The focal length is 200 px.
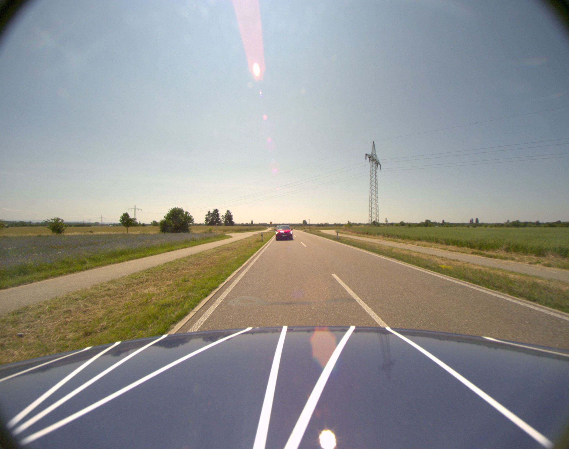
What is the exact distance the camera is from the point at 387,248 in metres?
13.4

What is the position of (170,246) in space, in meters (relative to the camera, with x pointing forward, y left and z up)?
(16.32, 9.41, -1.58)

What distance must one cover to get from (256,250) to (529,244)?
15.0 meters

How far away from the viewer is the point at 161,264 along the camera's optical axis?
9767 millimetres

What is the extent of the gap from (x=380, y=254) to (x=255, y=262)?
251 inches

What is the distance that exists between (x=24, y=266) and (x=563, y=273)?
19251 mm

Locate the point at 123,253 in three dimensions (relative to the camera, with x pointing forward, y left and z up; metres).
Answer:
(11.41, 9.27, -1.53)

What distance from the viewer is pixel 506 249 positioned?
1074 cm

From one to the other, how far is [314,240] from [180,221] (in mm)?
41830

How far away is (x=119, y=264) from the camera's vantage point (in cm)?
987

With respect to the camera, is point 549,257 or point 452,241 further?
point 452,241

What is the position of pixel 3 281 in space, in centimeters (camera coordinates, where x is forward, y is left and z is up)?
(646, 913, -176)

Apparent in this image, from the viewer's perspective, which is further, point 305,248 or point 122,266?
point 305,248

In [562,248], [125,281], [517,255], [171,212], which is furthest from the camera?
[171,212]

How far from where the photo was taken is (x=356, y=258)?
9388mm

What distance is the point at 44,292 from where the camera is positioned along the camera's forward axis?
5817 mm

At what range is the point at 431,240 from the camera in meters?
16.4

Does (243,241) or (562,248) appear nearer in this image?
(562,248)

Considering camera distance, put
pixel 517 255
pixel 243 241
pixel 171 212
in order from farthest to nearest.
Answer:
pixel 171 212 → pixel 243 241 → pixel 517 255

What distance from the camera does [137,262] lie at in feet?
35.2

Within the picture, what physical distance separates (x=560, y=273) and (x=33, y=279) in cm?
1847

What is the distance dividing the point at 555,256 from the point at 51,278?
800 inches

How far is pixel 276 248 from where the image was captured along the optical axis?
14.5m
